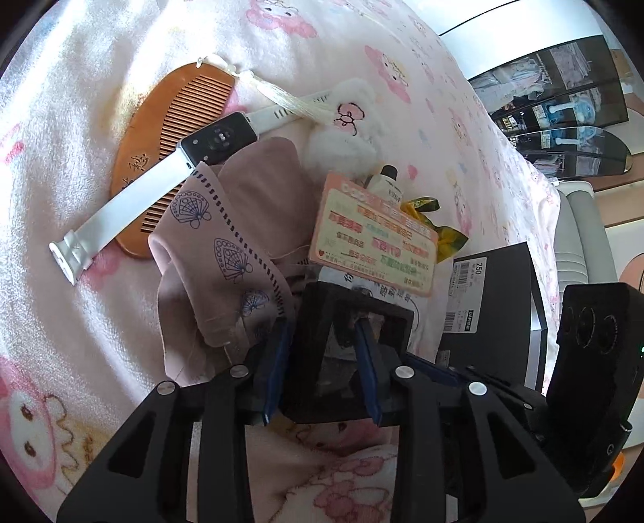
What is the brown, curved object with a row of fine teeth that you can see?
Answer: A comb
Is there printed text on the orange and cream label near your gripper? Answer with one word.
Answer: Yes
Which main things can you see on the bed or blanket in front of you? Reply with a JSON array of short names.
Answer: ["comb", "watch", "dusty-pink cloth", "black box with a white label", "package with an orange and cream label", "patterned blanket"]
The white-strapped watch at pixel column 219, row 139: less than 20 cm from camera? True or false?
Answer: True
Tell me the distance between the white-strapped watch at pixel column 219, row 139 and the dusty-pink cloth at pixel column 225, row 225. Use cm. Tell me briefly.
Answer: 5.1 cm or so.
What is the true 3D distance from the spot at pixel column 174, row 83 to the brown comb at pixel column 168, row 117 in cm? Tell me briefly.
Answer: It comes to 2.6 cm.
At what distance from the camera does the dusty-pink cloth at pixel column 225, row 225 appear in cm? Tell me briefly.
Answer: Depth: 9.9 cm.
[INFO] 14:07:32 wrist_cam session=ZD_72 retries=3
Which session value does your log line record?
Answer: ZD_72
